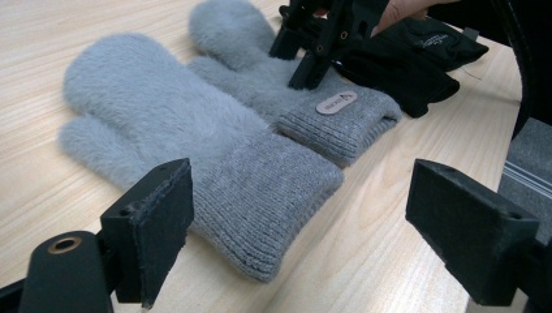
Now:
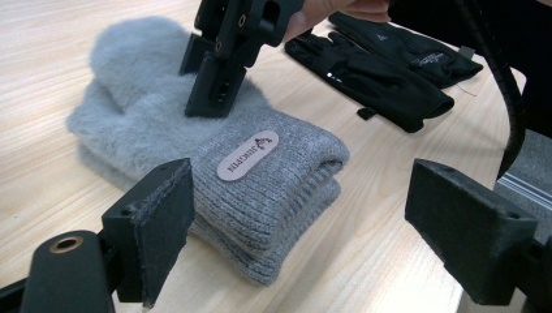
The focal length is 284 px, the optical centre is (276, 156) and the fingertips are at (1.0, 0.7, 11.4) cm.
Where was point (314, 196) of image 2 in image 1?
[316, 185]
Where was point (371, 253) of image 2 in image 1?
[376, 246]
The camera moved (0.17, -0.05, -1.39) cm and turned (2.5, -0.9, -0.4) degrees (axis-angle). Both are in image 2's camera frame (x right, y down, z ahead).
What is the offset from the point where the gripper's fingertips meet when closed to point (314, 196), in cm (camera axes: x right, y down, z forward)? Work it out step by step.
Same point in image 1: (316, 185)
Lens distortion: small
Without the rotation = (316, 185) rotated by (-2.5, 0.9, 0.4) degrees = (321, 198)
Shift in x = 321 - 314 = 7 px, too small to triangulate
Depth ≈ 16.5 cm
Right of the camera = (x - centre x) × depth / focal length = (314 - 276) × 16.5 / 284 = 2.2 cm
Down from the camera = (y - centre y) × depth / focal length = (196 - 156) × 16.5 / 284 = 2.3 cm
From the fingertips = (right, down, depth) - fingertips = (2.2, 2.3, 16.5) - (1.0, 0.7, 11.4) = (1.2, 1.6, 5.1) cm
Between the fingers? no
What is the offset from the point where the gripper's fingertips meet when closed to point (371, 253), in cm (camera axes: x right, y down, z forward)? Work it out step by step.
Same point in image 1: (376, 246)
Lens distortion: small
Without the rotation = (376, 246) rotated by (-2.5, 0.9, 0.4) degrees = (382, 261)
Shift in x = 382 - 371 = 11 px
Pixels from centre = 382 - 276 = 106 px
Depth = (focal length × move right - pixels from centre × move ahead) / shift = (284 × 0.17 - 106 × (-1.39)) / 11 = (48.28 - (-147.34)) / 11 = 195.62 / 11 = 17.8 cm
Right of the camera = (x - centre x) × depth / focal length = (371 - 276) × 17.8 / 284 = 6.0 cm
Down from the camera = (y - centre y) × depth / focal length = (253 - 156) × 17.8 / 284 = 6.1 cm
From the fingertips = (right, down, depth) - fingertips = (6.0, 6.1, 17.8) - (1.0, 0.7, 11.4) = (5.0, 5.4, 6.4) cm
Between the fingers? no
